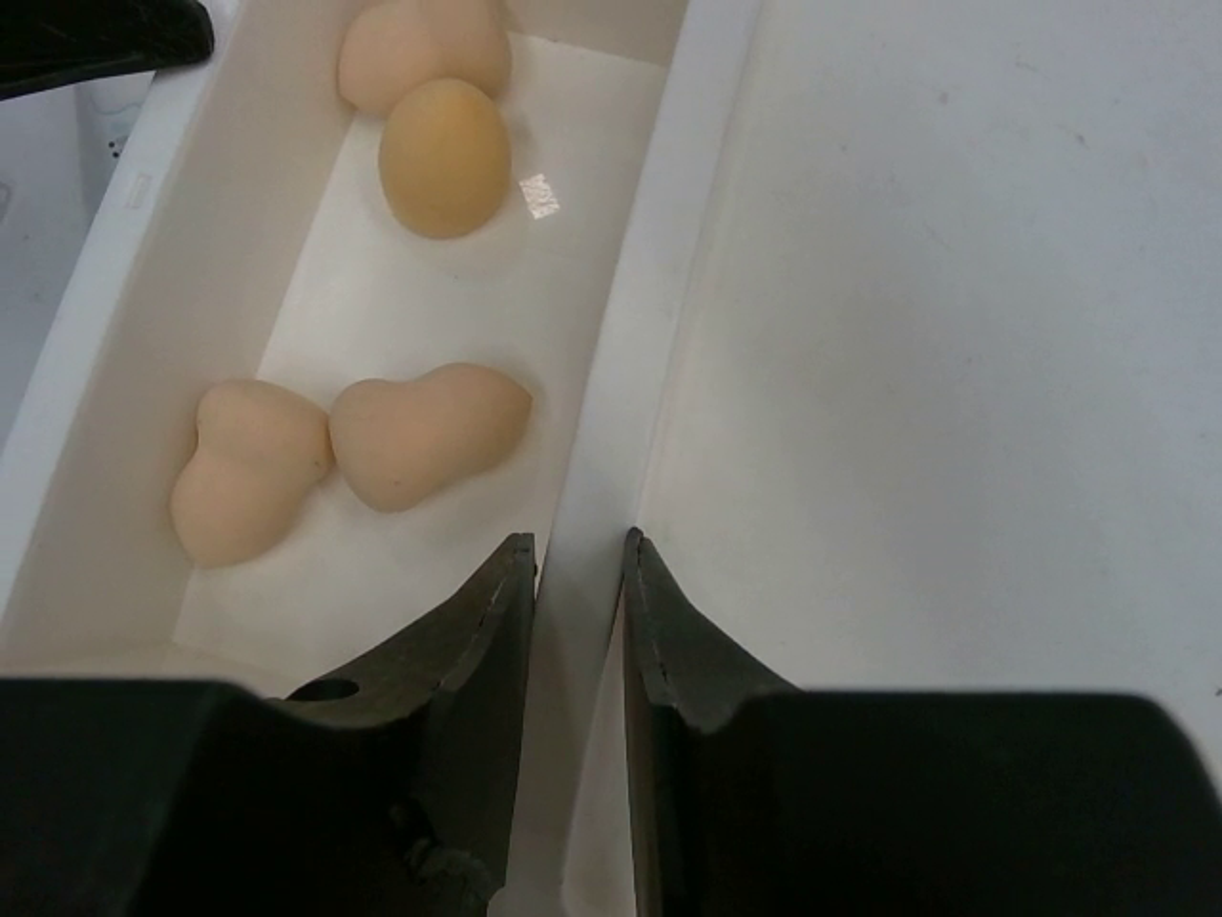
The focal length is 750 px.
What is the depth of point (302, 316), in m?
0.23
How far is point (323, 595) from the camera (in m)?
0.22
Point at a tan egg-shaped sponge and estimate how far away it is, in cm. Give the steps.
Location: (443, 157)
Edge pixels: (381, 168), (508, 150)
Span in pixels = sqrt((508 - 381)^2 + (168 - 150)^2) = 128 px
Physical span: about 3.8 cm
Distance from the camera = focal length * physical span / span in pixels = 750 * 3.8 / 128 = 22.3 cm
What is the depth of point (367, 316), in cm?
23.4
